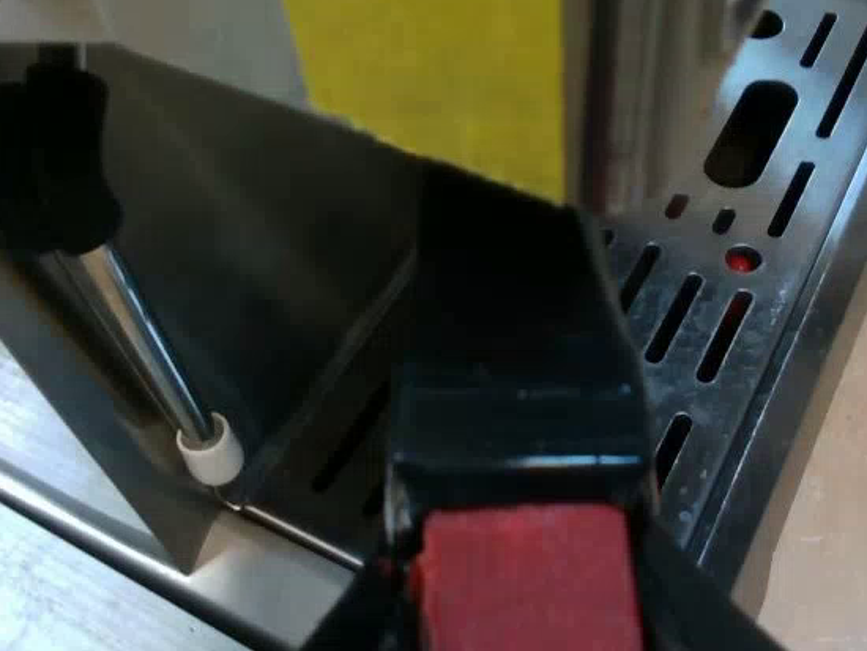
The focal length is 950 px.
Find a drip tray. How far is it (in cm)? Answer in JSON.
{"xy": [744, 271], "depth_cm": 29.9}
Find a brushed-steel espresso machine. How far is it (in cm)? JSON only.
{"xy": [194, 207], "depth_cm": 20.5}
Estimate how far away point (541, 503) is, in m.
0.09
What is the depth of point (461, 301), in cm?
10.5
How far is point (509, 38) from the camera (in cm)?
7.1
